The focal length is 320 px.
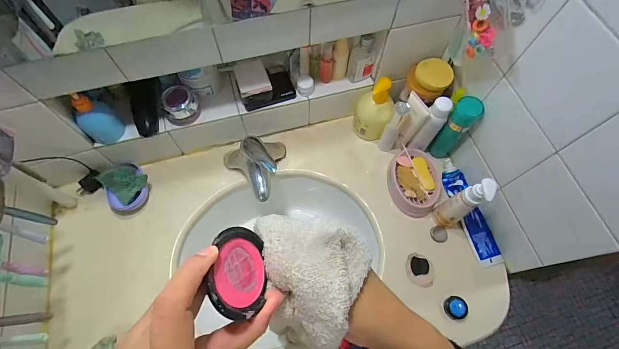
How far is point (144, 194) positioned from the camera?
2.204 feet

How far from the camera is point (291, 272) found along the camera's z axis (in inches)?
9.33

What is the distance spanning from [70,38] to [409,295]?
1.040 metres

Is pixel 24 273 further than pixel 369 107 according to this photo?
No

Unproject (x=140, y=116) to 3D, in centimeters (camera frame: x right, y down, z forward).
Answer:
(-32.3, -11.0, 60.7)

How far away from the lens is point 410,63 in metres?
0.672

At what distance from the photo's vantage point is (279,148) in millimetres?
747

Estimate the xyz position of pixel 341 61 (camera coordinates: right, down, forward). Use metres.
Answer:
(0.067, -0.236, 0.662)

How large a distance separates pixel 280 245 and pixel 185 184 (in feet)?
1.699

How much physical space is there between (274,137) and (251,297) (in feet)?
1.826

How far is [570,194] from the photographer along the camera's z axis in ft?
1.557

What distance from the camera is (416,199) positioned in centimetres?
68.1

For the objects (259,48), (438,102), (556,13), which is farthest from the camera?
(438,102)

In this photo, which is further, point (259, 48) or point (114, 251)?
point (114, 251)

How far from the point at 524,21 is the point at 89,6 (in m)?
1.689

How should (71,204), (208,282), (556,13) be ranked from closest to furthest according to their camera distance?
(208,282), (556,13), (71,204)

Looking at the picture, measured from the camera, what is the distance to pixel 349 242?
26.1 centimetres

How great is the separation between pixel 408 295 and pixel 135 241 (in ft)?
1.853

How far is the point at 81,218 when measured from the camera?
0.658m

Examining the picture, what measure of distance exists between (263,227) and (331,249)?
0.066 m

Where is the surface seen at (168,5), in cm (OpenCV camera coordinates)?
(-38.2, -45.8, 86.4)

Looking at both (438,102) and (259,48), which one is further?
(438,102)

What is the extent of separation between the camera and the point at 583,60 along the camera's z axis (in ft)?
1.330
